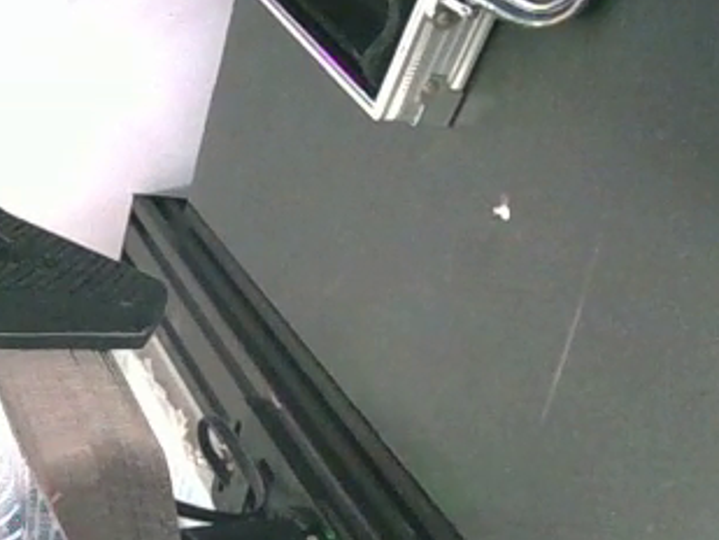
Estimate how far point column 513, row 157 lies from point column 426, row 462 in the physical scene. Answer in a sentence.

I get 0.119 meters.

Which of these is closer to the viewer: point column 426, row 462 or point column 631, row 189? Answer in a sentence.

Point column 631, row 189 is closer.

I need to know if point column 513, row 157 is closer than 0.7 meters to the camera.

yes

Give me the depth of point column 522, row 538. Tell me briefly.

Roughly 0.304 meters.

If I drew a straight line from point column 492, row 443 to point column 631, row 189, how long would it be? Answer in a sentence.

It comes to 0.100 meters.

Distance of point column 522, row 538 relative to point column 308, row 40? Tell me briefly.

Best guess: 0.204 meters.

Tell me if point column 308, row 40 is nearer to the camera than 0.2 meters.

no

Looking at this photo, what's the depth of point column 468, row 22? Answer in a sentence.

I'd say 0.317 meters.

